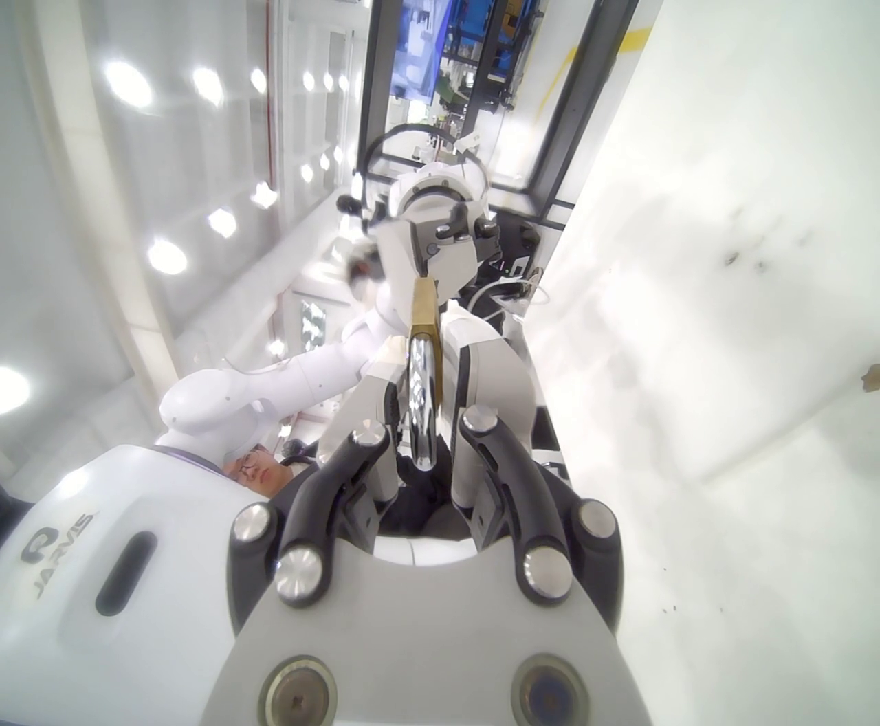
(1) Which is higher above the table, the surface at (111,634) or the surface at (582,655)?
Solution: the surface at (111,634)
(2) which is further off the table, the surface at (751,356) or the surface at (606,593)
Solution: the surface at (606,593)
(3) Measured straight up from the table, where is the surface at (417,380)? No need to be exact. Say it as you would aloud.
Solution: twenty centimetres
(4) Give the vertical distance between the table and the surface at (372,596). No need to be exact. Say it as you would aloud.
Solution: twenty centimetres
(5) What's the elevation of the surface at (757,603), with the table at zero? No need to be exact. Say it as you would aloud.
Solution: zero centimetres
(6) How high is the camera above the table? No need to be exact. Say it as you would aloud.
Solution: twenty-one centimetres
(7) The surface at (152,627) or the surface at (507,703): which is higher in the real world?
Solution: the surface at (152,627)
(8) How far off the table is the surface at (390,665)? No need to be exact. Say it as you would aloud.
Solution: twenty centimetres
